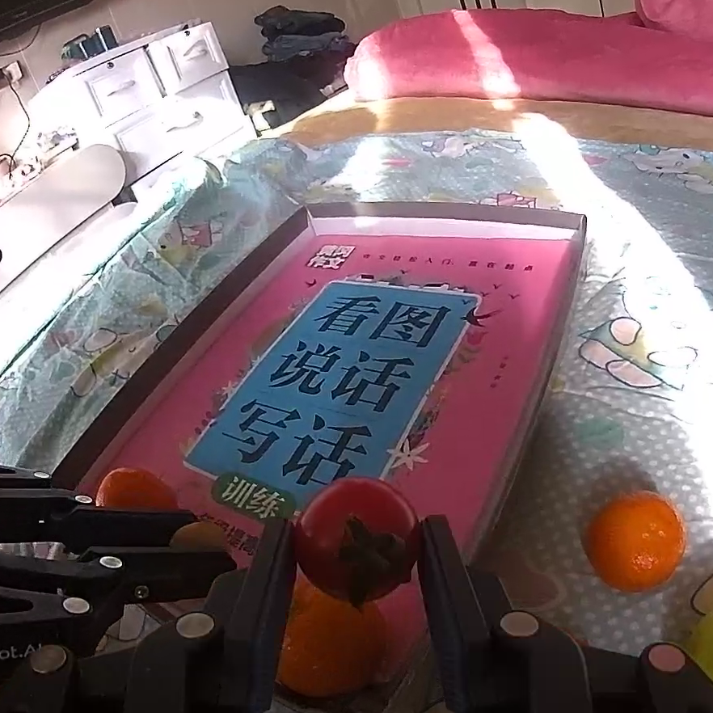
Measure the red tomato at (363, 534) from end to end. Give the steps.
True size ≈ 2.9 cm
Opposite edges: (307, 576), (408, 503)
Size in the image = √((408 - 307)² + (576 - 503)²) = 125 px
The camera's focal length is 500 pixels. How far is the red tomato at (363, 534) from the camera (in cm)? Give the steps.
Depth = focal length · true size / size in the image = 500 · 2.9 / 125 = 11.6 cm
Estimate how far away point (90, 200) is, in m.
1.089
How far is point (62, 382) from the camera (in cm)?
35.7
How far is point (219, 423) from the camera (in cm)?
27.7
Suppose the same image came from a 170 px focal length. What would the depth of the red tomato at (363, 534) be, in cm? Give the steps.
Depth = focal length · true size / size in the image = 170 · 2.9 / 125 = 3.9 cm
